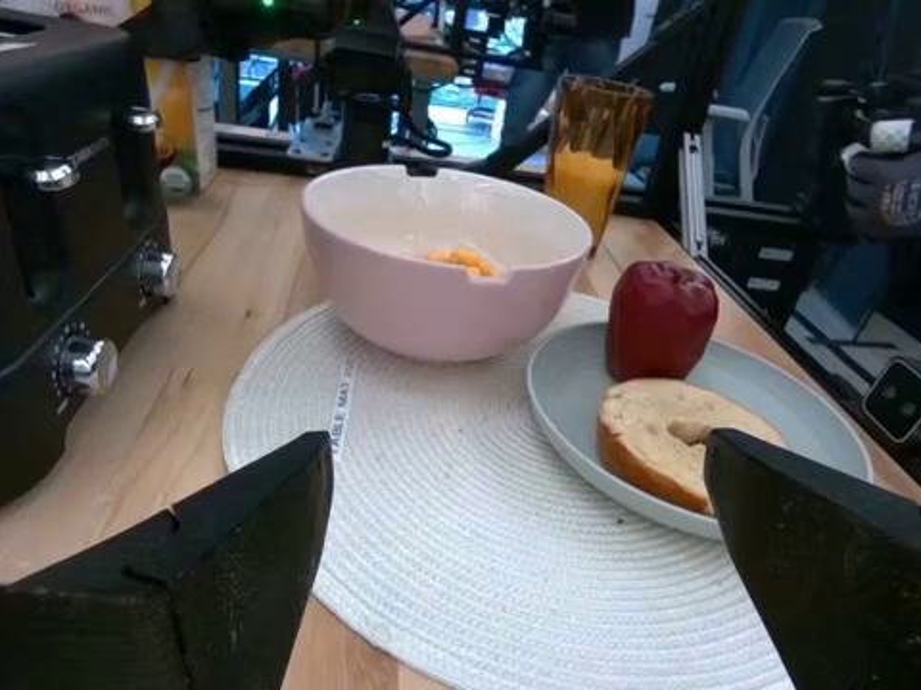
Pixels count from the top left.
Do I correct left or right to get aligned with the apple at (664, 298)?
Right.
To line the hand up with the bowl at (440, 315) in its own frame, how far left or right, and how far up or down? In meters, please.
0.024 m left, then 0.042 m down.
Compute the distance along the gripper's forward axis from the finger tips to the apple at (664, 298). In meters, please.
0.261 m.
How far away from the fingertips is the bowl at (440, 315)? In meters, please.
0.236 m.
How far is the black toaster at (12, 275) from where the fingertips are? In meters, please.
0.232 m.
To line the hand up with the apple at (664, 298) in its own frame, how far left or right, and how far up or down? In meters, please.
0.108 m right, then 0.041 m down.
